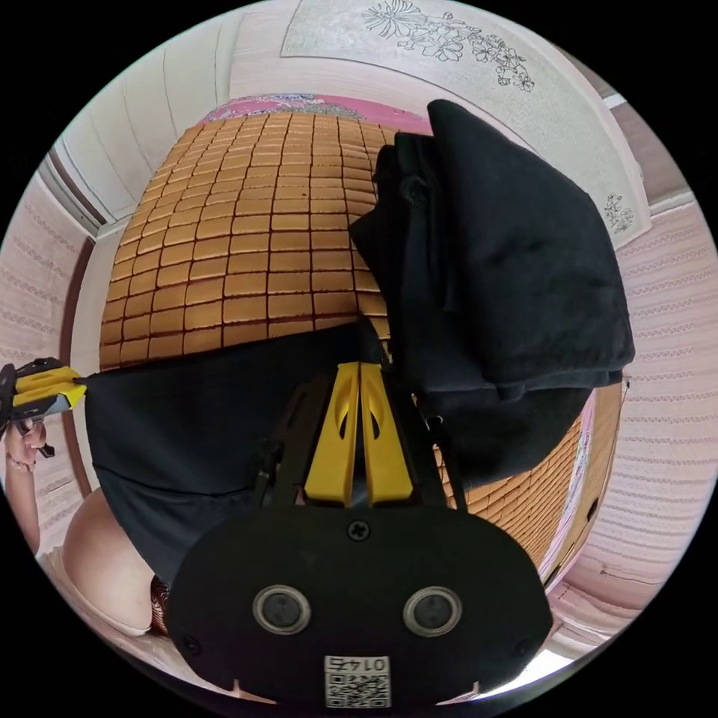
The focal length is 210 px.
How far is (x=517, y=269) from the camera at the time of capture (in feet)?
0.27

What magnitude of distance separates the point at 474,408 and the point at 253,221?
281 millimetres

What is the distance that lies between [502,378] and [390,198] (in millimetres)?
135

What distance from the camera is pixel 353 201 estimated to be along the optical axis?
0.21 m

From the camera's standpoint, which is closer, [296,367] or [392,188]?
[392,188]

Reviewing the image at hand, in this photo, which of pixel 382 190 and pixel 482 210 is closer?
pixel 482 210

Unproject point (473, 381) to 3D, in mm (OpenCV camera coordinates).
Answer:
(68, 9, 116)

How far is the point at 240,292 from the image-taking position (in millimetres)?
172

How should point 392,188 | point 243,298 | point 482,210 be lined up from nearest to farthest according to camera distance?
1. point 482,210
2. point 392,188
3. point 243,298

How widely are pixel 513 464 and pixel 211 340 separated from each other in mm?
283

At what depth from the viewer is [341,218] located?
20.5cm

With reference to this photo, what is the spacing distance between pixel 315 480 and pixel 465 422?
0.441 ft

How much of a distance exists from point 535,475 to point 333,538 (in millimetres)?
456

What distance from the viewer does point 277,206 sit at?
18.5 cm

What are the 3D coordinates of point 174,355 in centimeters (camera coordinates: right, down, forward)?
(-17.5, -0.9, 15.1)

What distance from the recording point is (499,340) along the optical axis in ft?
0.29

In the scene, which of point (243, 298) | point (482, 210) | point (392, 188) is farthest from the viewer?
point (243, 298)

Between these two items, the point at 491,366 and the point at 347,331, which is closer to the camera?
the point at 491,366

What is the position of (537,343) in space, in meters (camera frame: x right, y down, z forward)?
(0.094, -0.012, 0.087)

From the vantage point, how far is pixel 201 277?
16.1 centimetres

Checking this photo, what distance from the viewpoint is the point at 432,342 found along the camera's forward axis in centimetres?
11.4

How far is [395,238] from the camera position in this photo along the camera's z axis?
11.6cm

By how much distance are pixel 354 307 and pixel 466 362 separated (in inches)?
4.93
